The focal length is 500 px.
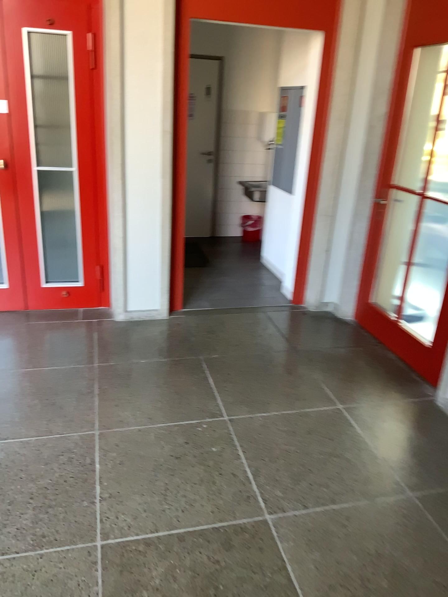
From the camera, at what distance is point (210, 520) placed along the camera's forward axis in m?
2.01

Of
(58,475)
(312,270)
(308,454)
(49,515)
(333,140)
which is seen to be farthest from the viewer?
(312,270)

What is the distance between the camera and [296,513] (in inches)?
81.4

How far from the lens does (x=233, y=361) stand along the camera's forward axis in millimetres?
3246

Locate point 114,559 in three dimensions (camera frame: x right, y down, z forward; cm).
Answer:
(-40, 98, 181)

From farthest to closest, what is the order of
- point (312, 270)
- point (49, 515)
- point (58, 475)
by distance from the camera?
point (312, 270) → point (58, 475) → point (49, 515)

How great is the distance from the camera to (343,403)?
2.85 m

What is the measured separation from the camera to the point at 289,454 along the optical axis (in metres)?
2.40

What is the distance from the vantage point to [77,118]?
3459 millimetres

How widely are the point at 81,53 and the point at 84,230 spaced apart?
121 cm

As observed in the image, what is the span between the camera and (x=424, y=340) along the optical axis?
3.19 metres

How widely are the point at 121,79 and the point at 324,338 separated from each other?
2.25 meters

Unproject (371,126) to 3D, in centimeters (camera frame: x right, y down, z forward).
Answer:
(105, -118, 353)

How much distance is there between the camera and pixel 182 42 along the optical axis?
127 inches

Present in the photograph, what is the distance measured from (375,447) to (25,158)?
288 centimetres

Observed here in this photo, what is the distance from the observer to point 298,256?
4.11 m

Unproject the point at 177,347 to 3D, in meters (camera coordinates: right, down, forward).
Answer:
(-0.31, 0.38, 3.38)

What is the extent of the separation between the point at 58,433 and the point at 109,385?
19.6 inches

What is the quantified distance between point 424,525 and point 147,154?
2715 millimetres

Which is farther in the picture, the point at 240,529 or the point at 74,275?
the point at 74,275

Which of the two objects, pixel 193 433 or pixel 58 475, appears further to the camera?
pixel 193 433

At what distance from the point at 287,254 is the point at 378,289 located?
1005mm
